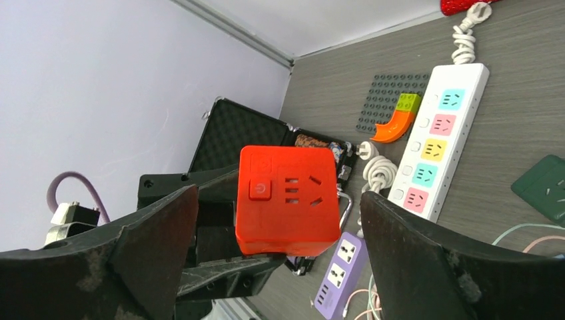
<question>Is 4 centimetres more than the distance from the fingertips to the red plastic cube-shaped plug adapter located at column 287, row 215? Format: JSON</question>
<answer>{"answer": true}</answer>
